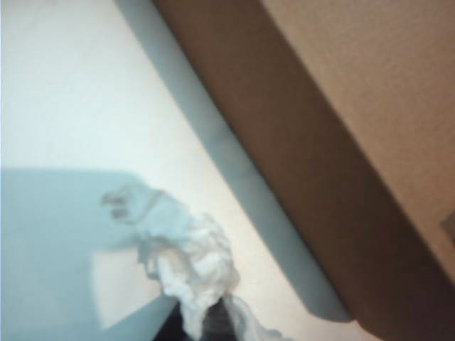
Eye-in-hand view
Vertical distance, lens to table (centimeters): 11.4
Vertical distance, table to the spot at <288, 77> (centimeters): 5.2
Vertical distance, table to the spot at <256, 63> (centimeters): 4.3
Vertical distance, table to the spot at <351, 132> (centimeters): 6.0
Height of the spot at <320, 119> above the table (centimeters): 5.4
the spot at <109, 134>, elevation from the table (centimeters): 0.0
